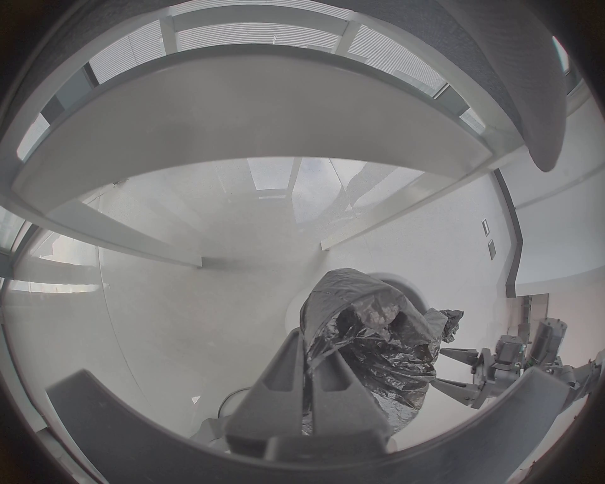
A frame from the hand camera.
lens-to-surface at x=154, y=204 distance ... 34.7 cm
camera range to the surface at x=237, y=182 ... 41.5 cm
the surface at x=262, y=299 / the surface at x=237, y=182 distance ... 31.6 cm
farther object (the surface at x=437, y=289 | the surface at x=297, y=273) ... The surface at x=437, y=289
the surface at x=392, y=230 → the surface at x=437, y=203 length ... 37.0 cm
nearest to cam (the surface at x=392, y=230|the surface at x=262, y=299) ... The surface at x=262, y=299
